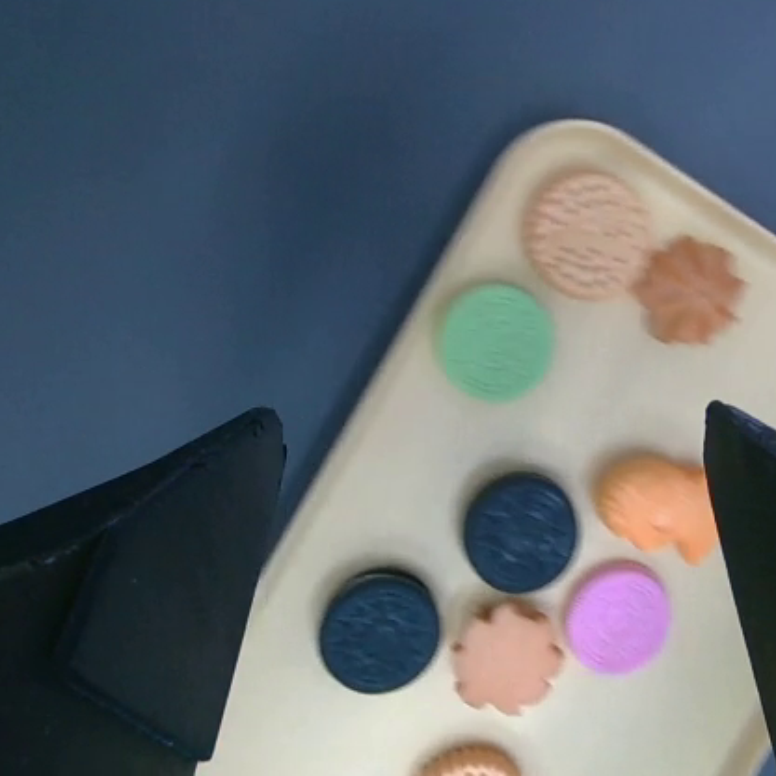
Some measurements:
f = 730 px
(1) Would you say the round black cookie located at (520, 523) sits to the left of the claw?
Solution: No.
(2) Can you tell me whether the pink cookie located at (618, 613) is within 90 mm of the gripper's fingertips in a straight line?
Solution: No.
